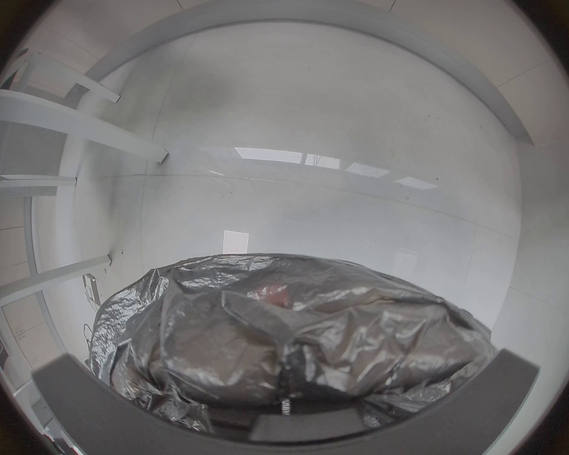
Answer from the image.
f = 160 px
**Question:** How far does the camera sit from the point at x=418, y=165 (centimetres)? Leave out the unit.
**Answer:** 24.3

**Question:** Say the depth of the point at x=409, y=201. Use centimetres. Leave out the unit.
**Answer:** 25.0

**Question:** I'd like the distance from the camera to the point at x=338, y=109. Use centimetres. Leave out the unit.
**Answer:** 24.1

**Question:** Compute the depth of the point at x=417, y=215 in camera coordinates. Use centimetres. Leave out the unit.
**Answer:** 25.1

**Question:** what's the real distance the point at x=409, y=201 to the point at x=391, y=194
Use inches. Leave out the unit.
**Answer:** 1.7

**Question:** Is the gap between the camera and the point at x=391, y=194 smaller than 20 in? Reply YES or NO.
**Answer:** YES.

